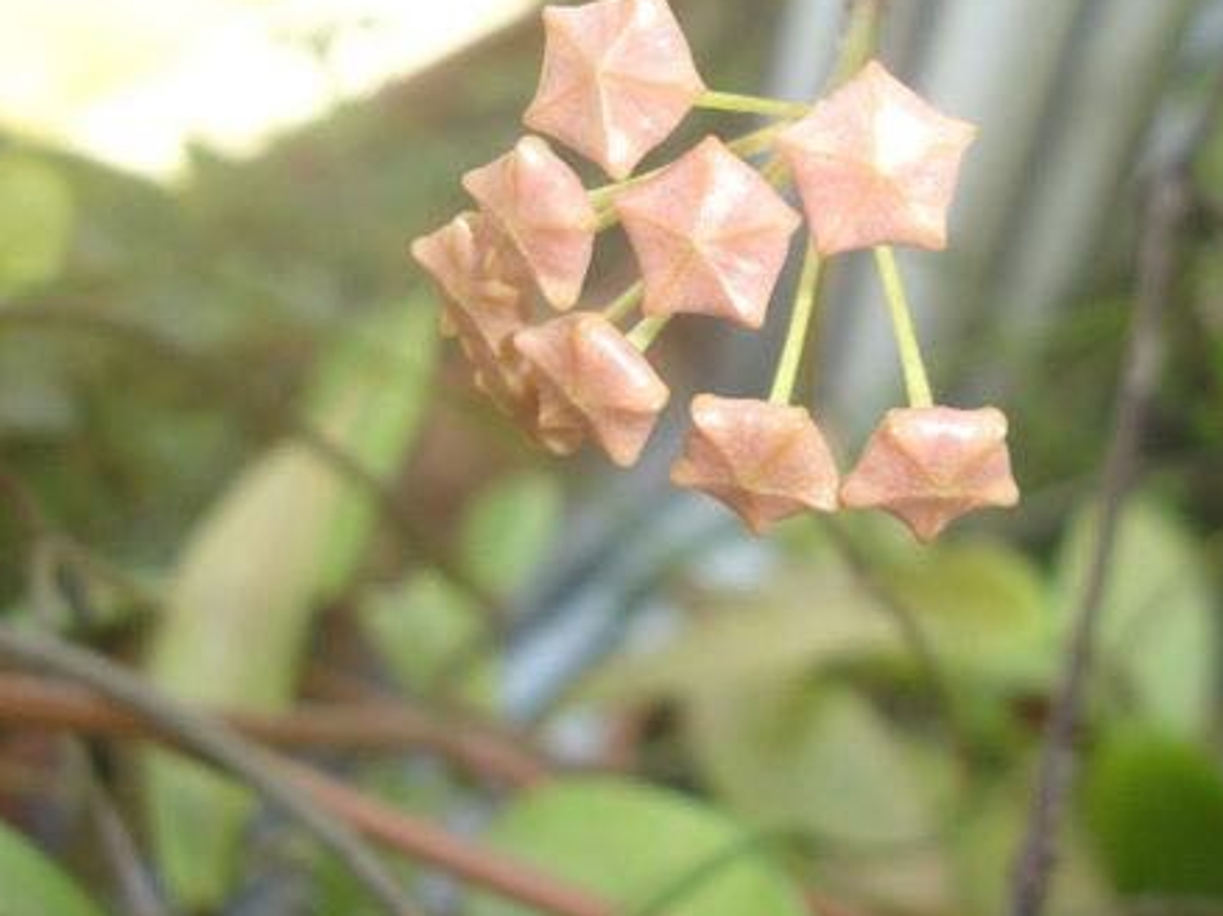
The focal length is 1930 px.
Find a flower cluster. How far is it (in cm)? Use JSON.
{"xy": [707, 266], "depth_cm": 12.8}
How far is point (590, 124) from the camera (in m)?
0.13
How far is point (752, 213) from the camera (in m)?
0.13
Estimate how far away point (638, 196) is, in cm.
12.9
